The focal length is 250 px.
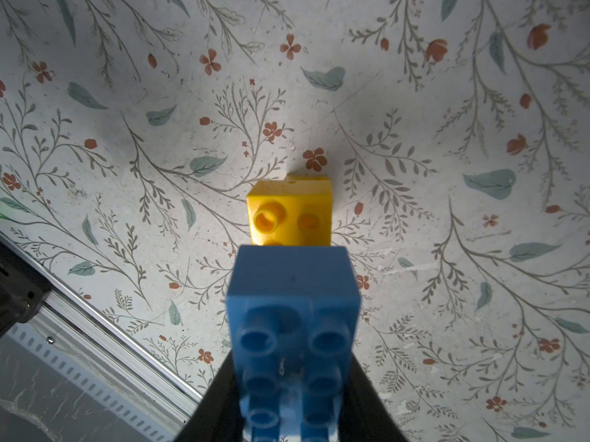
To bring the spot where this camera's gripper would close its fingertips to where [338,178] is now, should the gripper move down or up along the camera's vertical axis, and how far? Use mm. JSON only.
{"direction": "up", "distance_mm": 79}

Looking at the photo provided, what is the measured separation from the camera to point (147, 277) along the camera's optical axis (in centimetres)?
24.0

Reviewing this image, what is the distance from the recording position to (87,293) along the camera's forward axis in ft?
0.846

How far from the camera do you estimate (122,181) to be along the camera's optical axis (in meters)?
0.206

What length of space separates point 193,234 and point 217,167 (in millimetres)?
62

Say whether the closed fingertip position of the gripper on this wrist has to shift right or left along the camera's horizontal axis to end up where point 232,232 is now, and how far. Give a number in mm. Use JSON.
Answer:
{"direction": "left", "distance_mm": 53}

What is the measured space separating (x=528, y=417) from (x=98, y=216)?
0.441 meters

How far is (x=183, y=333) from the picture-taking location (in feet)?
0.858

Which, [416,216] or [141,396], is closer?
[416,216]

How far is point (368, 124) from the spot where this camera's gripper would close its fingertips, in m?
0.141

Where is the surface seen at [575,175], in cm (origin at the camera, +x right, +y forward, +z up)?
(18.5, 16.4, 2.8)

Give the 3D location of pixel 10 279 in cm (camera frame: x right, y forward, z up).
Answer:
(-28.7, 24.9, -5.6)

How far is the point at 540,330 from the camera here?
0.208m

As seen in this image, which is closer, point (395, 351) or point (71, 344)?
point (395, 351)

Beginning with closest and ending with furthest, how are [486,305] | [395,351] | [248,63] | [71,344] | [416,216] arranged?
[248,63], [416,216], [486,305], [395,351], [71,344]

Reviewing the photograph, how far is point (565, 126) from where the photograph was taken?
0.507 feet

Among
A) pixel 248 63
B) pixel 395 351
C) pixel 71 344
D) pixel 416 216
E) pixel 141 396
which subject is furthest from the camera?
pixel 141 396

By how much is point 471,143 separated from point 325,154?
0.097 metres

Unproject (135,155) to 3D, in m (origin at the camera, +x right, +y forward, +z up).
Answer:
(-0.127, 0.196, 0.049)

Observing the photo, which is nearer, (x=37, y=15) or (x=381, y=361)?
(x=37, y=15)

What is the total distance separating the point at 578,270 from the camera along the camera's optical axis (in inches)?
7.34

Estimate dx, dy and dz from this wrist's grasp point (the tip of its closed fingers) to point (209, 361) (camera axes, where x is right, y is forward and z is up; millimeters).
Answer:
(-93, 175, -93)

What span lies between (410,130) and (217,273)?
0.190 m

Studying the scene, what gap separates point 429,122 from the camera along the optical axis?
163 millimetres

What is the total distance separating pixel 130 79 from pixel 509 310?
0.338 metres

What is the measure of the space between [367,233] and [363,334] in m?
0.097

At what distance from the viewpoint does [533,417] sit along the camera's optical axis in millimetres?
243
